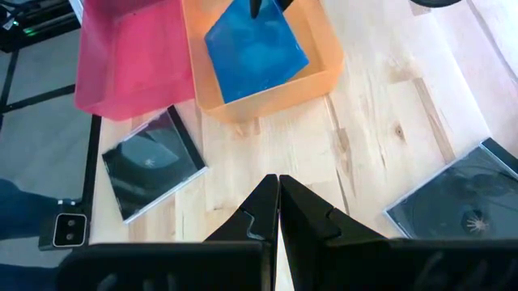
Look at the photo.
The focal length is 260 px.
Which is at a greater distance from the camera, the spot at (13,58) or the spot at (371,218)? spot at (13,58)
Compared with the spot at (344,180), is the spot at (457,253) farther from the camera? Nope
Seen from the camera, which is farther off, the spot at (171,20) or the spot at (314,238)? spot at (171,20)
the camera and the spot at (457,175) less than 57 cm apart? Yep
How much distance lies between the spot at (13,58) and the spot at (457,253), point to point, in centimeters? 275.6
